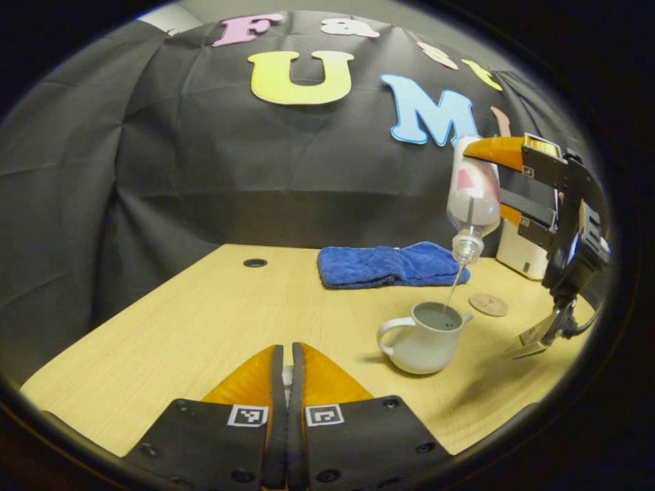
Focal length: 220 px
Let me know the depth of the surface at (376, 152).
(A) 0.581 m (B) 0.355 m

A

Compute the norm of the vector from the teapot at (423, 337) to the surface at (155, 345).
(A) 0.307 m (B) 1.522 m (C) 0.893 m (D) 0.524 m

A

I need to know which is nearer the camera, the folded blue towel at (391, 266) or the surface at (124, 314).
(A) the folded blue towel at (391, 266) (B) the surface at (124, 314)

B

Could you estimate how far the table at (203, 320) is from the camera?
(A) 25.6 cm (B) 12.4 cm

A

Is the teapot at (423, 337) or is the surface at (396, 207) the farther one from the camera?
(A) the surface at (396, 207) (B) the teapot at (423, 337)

A

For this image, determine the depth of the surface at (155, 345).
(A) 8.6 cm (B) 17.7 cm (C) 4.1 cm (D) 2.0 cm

B

